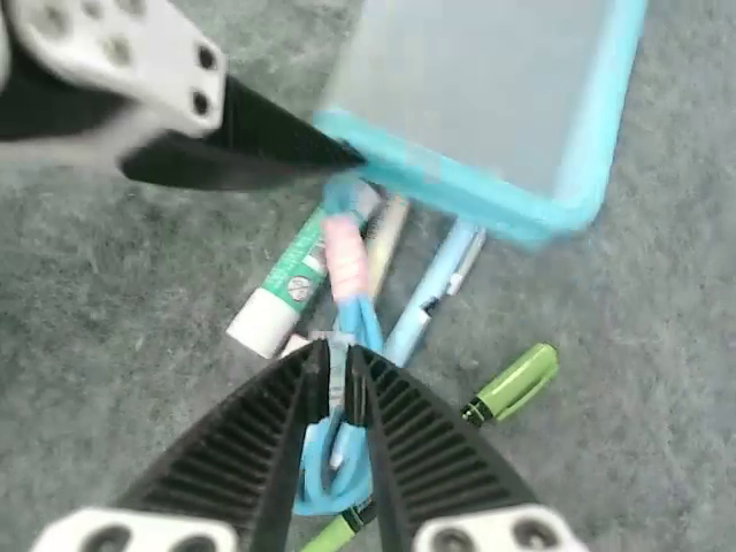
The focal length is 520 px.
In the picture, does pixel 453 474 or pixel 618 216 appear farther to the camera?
pixel 618 216

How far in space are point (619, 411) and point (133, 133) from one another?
23.3 cm

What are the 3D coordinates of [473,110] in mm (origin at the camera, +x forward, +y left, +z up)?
(227, -41, 72)

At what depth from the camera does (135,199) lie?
0.211 meters

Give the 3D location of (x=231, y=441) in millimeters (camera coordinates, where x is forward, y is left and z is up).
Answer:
(94, 27, -30)

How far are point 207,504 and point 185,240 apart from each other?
0.151 meters

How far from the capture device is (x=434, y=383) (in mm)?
228

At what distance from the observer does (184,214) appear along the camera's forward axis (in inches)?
8.42

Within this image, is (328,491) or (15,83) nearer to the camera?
(15,83)

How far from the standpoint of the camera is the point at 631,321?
0.251m

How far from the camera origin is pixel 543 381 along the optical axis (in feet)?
0.749

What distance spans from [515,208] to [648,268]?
3.93 inches

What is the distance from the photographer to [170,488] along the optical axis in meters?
0.082

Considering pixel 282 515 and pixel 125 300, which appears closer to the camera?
pixel 282 515

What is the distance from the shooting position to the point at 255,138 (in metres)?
0.129

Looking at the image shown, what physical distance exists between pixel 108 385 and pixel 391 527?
0.526 ft

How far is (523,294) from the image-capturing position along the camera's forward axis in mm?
240

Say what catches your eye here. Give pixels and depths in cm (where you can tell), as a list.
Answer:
- pink bead [344,255]: 20.3 cm
- green pen [513,386]: 22.5 cm
- light blue pen [431,293]: 22.5 cm
- glue stick [293,282]: 20.4 cm
- blue zip-pull cord [335,403]
- pouch [484,104]: 22.9 cm
